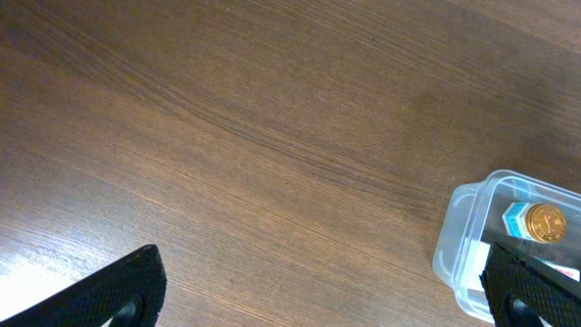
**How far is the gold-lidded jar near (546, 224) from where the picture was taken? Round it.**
about 34 centimetres

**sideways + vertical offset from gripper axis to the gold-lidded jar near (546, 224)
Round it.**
right: 23 centimetres, down: 15 centimetres

